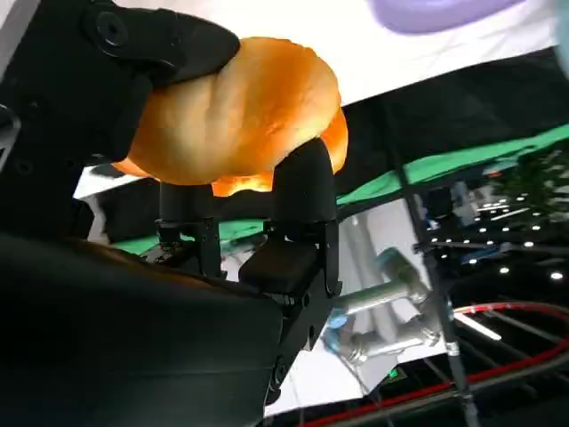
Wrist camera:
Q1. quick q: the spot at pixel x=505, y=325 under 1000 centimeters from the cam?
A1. Yes

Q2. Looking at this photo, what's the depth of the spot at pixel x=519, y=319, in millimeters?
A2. 4671 millimeters

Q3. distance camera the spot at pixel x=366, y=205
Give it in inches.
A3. 44 inches

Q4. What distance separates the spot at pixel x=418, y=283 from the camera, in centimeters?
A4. 141 centimeters

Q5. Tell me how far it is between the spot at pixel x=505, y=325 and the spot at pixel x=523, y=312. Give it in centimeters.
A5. 30 centimeters

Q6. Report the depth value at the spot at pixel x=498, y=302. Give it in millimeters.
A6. 4884 millimeters

